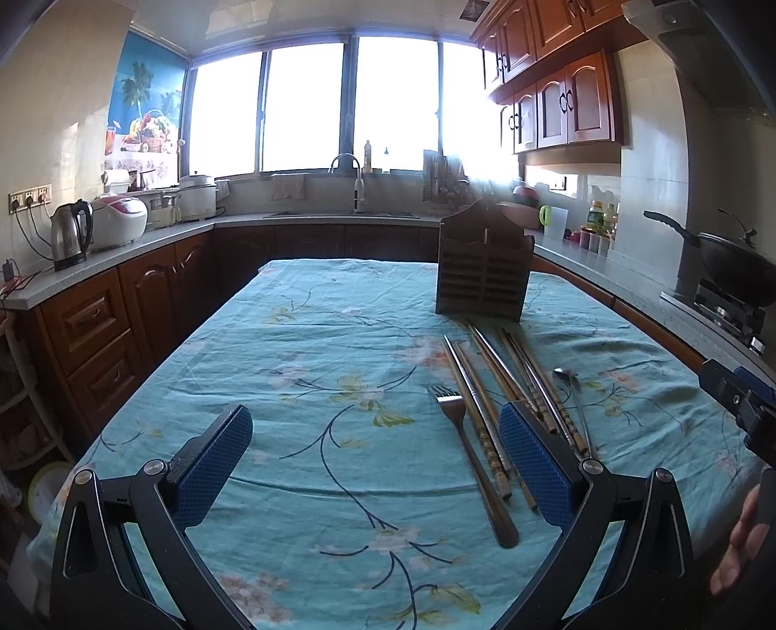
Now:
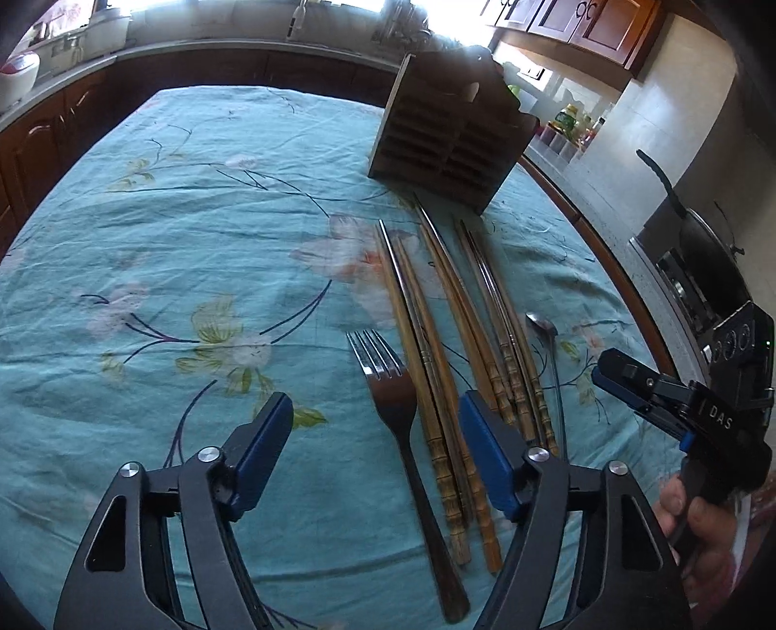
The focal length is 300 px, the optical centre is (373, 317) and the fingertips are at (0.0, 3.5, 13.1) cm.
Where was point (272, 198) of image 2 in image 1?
[376, 330]
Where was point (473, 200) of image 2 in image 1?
[509, 312]
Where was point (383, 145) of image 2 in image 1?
[441, 290]
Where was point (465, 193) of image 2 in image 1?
[502, 308]
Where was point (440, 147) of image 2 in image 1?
[477, 281]
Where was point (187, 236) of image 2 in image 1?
[328, 347]
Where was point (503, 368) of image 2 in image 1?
[531, 398]
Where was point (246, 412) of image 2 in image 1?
[370, 418]
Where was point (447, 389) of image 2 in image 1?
[489, 408]
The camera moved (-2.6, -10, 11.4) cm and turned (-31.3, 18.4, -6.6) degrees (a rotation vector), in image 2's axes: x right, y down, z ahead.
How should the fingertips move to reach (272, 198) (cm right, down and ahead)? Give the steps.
In image 1: (376, 330)
Lens distortion: too large to triangulate
Depth by eye ~ 21.7 cm
Right of the camera ~ -8.0 cm
Down from the camera ~ -9.5 cm
Offset = (right, down, depth) - fingertips = (-8.0, -9.5, 21.7) - (0.0, 3.5, 13.1) = (-8.0, -13.0, 8.6) cm
Would closing now pinch that exact spot? no
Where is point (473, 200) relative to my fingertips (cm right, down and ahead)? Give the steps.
In image 1: (509, 312)
Lens distortion: too large to triangulate
Depth by eye ~ 30.8 cm
Right of the camera ~ 11.3 cm
Down from the camera ~ -13.2 cm
Offset = (right, down, depth) - fingertips = (11.3, -13.2, 30.8) - (0.0, 3.5, 13.1) = (11.3, -16.7, 17.7) cm
Would closing now pinch that exact spot? no
